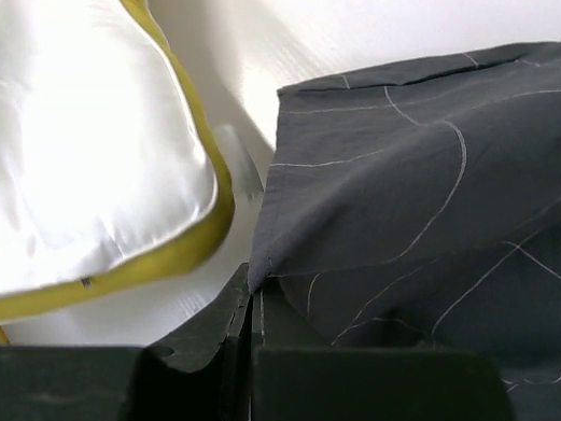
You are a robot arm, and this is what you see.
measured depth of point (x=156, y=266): 23.8 centimeters.
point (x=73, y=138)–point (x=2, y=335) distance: 31.9 centimeters.
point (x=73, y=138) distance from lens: 26.8 centimeters.
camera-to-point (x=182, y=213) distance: 23.3 centimeters.
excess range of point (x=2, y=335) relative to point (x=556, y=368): 17.6 centimeters.
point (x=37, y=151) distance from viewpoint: 27.1 centimeters.
